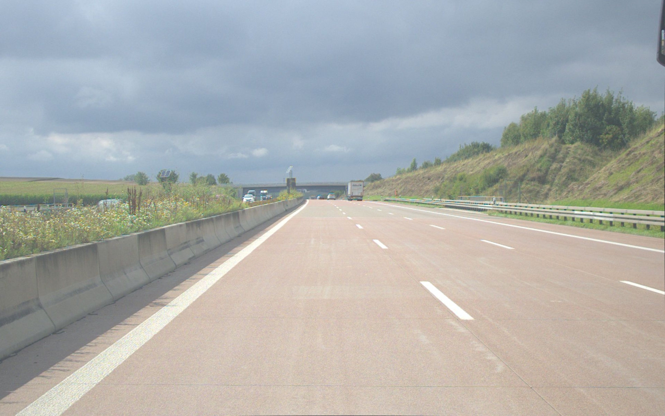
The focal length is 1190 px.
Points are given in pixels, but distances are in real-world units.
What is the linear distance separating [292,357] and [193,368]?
1.13 metres

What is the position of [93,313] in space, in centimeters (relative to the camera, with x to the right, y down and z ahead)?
(-284, 131, 1420)

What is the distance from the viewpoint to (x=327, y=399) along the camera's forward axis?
345 inches

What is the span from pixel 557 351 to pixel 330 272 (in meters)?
10.8

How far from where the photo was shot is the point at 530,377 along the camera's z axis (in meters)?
9.99

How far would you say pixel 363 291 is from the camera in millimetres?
18191

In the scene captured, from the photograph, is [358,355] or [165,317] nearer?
[358,355]

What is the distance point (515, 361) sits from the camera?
10924mm

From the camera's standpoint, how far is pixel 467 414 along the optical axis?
8252 millimetres

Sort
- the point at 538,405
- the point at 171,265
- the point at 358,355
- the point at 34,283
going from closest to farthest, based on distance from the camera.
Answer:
1. the point at 538,405
2. the point at 358,355
3. the point at 34,283
4. the point at 171,265

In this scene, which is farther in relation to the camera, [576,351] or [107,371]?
[576,351]

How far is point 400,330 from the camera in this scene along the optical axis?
1314 cm

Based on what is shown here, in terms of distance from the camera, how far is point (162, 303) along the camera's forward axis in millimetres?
16016

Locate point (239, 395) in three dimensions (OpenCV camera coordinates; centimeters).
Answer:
(-68, 142, 888)

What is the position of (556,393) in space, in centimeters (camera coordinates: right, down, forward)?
(173, 144, 907)

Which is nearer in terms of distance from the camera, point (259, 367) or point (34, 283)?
point (259, 367)

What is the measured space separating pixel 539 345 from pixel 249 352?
2963 millimetres

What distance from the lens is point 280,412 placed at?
8252mm

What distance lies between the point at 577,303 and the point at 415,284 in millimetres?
3703

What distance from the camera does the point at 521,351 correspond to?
11.6m

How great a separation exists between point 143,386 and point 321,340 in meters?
3.21

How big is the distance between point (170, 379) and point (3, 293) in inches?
91.8

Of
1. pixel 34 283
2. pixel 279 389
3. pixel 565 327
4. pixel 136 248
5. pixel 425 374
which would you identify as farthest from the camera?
pixel 136 248
